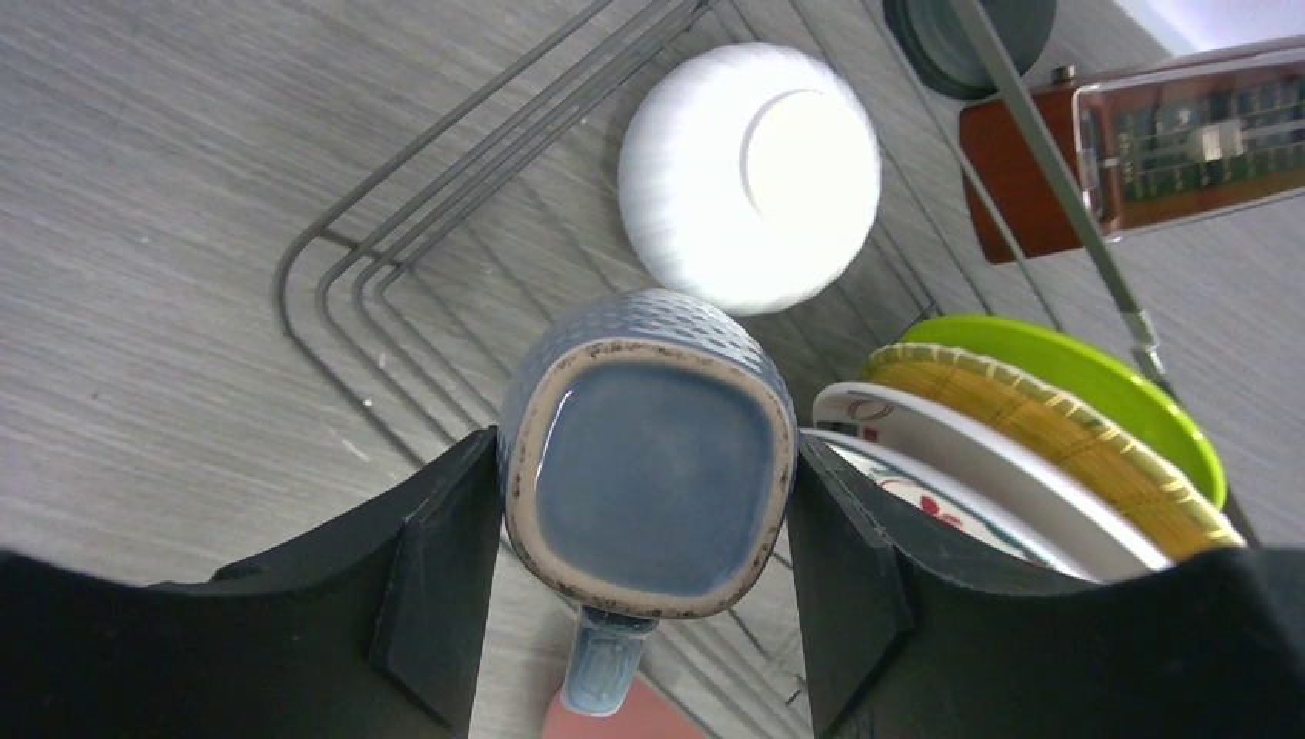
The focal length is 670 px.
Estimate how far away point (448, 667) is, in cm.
10.8
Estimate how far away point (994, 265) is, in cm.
39.9
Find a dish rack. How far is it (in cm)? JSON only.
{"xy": [468, 242], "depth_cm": 29.9}
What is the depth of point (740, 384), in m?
0.11
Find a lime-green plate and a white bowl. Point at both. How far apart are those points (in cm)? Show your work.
Lime-green plate: at (1071, 365), depth ≈ 26.1 cm
White bowl: at (750, 147), depth ≈ 24.2 cm
Gap across the image ≈ 15.3 cm
Depth gap = 26.1 - 24.2 = 1.9 cm
Total distance = √(gap across the image² + depth gap²) = √(15.3² + 1.9²) = 15.4 cm
